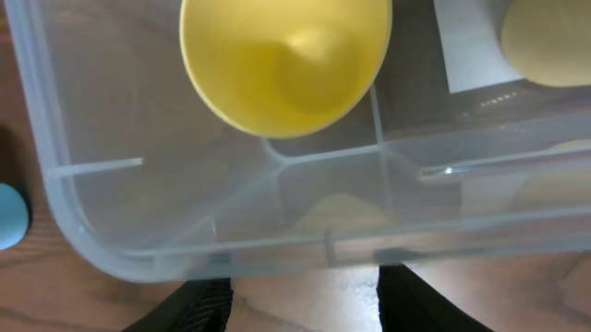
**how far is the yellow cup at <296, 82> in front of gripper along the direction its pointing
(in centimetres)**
10.4 cm

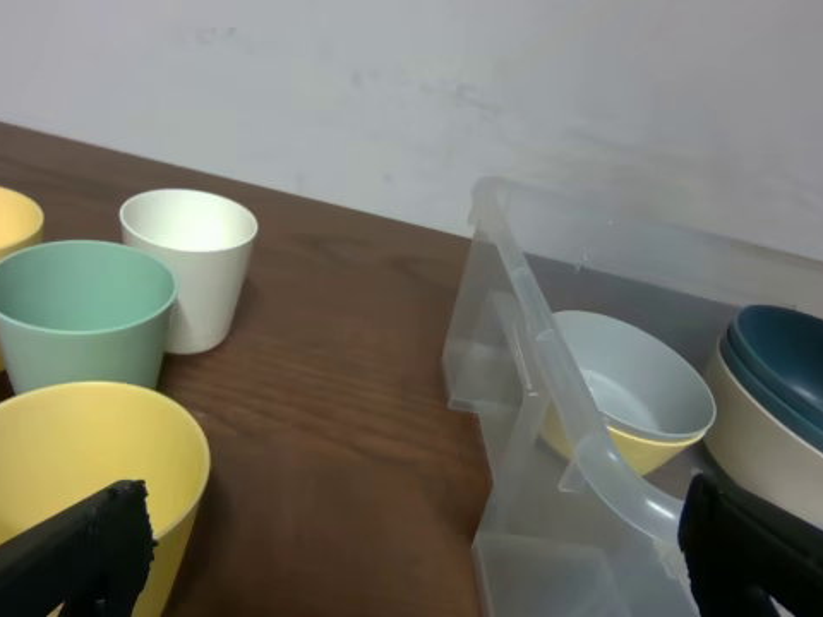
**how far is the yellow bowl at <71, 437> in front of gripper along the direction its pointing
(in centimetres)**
9.1 cm

